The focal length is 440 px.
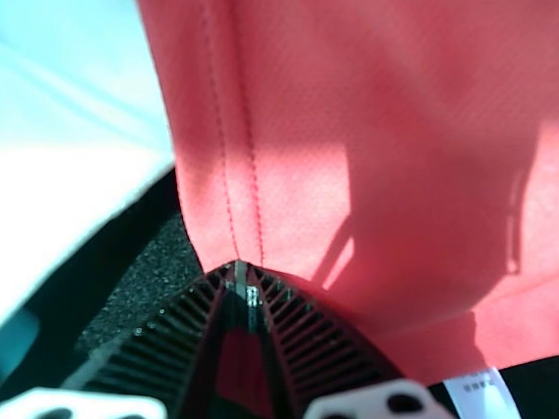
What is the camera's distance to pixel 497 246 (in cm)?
11.0

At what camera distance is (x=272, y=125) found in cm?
9.6

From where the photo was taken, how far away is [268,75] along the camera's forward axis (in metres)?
0.092

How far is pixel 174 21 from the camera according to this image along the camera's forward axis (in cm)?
8.6

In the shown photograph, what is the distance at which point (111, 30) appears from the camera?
8.9cm

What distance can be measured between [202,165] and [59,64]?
3.6 cm

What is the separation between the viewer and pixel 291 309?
9.9cm

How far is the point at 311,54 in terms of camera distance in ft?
0.297

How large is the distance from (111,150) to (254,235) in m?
0.038

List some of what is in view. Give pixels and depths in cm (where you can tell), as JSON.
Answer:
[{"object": "red shirt", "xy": [371, 135], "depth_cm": 9.8}, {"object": "white label", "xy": [484, 401]}]

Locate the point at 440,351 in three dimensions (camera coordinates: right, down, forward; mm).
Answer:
(46, 40, 128)

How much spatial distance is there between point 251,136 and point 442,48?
0.044 m

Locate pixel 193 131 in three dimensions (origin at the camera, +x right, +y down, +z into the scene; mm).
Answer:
(-19, -17, 96)

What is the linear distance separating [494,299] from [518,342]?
1.8cm

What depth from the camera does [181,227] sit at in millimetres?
107
